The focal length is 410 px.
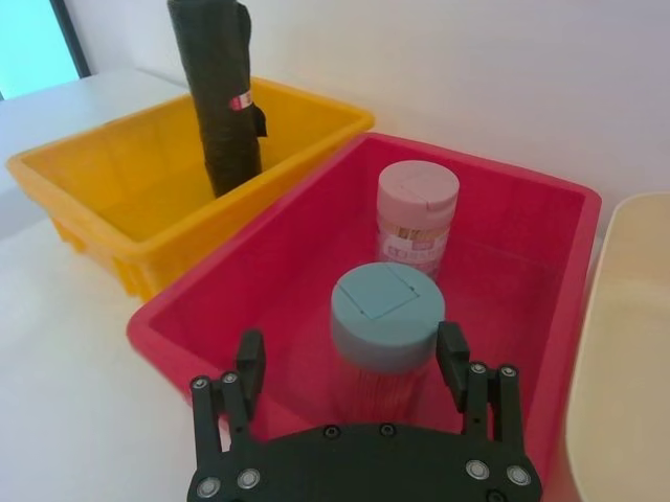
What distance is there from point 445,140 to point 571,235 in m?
0.186

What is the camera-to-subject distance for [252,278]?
25.0 cm

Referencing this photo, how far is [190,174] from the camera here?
0.408 metres

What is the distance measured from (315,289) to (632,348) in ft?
0.685

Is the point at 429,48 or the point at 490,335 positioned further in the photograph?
the point at 429,48

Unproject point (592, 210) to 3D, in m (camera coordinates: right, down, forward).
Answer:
(0.157, -0.025, 0.250)

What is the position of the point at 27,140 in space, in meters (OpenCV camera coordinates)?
(-0.350, -0.125, 0.461)

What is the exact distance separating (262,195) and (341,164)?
64 millimetres

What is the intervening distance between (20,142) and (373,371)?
1.631 ft

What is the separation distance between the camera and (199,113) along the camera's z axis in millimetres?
320

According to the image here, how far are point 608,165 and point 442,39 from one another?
0.171m

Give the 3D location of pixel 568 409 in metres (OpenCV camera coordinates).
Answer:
(0.083, 0.056, 0.145)

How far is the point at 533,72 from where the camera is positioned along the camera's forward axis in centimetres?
31.9

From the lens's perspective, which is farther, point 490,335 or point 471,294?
point 471,294

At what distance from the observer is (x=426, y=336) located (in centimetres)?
16.5

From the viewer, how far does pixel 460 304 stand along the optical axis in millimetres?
283

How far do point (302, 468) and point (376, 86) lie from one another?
0.381 meters

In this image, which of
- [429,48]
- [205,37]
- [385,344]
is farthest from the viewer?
[429,48]

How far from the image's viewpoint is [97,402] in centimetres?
23.7

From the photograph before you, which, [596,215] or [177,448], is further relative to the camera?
[596,215]

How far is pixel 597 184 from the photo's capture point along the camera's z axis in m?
0.335

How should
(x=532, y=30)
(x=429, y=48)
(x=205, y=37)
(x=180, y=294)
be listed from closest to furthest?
1. (x=180, y=294)
2. (x=205, y=37)
3. (x=532, y=30)
4. (x=429, y=48)

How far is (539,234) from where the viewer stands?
29.4cm
